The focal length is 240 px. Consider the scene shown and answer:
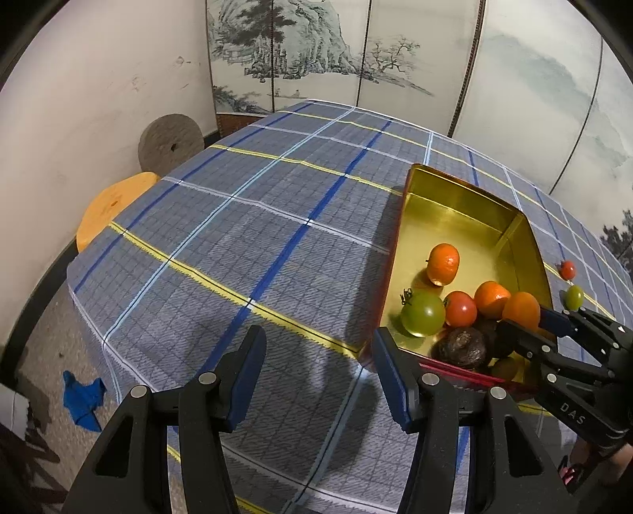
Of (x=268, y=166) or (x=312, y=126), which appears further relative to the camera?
(x=312, y=126)

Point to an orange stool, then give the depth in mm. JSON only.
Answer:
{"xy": [114, 205], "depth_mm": 509}

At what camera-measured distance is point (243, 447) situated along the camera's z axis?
0.124m

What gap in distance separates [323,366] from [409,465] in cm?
10.2

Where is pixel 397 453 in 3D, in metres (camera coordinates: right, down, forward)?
(0.056, 0.130, 0.126)

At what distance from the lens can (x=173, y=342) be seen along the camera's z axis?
0.545ft

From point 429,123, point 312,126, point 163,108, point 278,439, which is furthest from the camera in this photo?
point 163,108

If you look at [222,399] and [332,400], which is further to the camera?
[332,400]

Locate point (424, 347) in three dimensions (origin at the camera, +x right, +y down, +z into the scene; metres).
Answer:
(0.087, 0.065, 0.177)

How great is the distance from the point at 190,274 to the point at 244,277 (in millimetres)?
54

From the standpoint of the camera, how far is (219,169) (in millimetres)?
314

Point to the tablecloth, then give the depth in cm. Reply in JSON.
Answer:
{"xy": [236, 237], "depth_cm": 23.5}

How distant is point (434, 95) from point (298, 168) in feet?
2.539

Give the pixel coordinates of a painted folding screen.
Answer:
[316,51]

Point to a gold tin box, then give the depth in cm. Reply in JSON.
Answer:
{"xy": [427, 189], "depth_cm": 27.9}

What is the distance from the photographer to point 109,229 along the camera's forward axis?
0.774ft

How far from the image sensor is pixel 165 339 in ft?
0.545

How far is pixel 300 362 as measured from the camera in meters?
0.168

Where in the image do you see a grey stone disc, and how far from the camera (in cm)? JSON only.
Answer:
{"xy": [170, 142], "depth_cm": 112.4}

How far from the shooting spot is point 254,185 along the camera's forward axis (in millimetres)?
291

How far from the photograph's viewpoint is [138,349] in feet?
0.510

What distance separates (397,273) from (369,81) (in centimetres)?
105.1

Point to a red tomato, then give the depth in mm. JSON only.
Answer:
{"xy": [461, 307], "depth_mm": 170}
